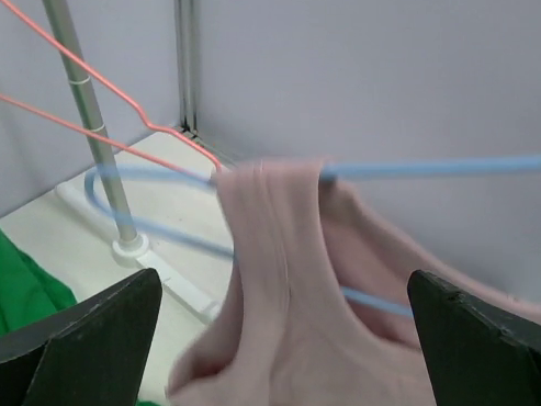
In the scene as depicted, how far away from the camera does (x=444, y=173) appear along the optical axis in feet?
2.15

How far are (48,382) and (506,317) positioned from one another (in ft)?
0.33

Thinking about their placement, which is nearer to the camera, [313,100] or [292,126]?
[313,100]

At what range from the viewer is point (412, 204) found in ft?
2.39

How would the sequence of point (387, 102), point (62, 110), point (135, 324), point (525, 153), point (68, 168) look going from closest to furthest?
point (135, 324), point (525, 153), point (387, 102), point (62, 110), point (68, 168)

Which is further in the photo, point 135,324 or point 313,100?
point 313,100

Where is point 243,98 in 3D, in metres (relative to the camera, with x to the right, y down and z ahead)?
(-0.052, -0.202, 0.846)

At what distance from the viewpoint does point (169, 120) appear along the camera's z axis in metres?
0.94

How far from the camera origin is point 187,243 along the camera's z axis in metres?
0.71

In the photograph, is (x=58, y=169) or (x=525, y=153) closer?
(x=525, y=153)

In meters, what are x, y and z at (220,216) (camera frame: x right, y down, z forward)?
(-0.089, 0.025, 0.769)

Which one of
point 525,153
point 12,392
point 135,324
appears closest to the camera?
point 12,392

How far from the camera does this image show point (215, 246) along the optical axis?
70.2cm

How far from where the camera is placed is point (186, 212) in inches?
30.27

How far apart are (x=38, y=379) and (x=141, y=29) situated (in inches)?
30.90

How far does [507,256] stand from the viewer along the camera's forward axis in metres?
0.66

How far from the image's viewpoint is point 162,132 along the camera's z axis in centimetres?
88.3

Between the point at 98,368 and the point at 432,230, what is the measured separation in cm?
70.6

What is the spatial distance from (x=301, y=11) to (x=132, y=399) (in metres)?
0.66

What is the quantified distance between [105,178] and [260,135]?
380 millimetres

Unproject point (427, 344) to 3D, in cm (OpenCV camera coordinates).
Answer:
(5.0, 4.5, 13.1)

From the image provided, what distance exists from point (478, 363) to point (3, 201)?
2.566 feet

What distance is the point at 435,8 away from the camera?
0.55 m
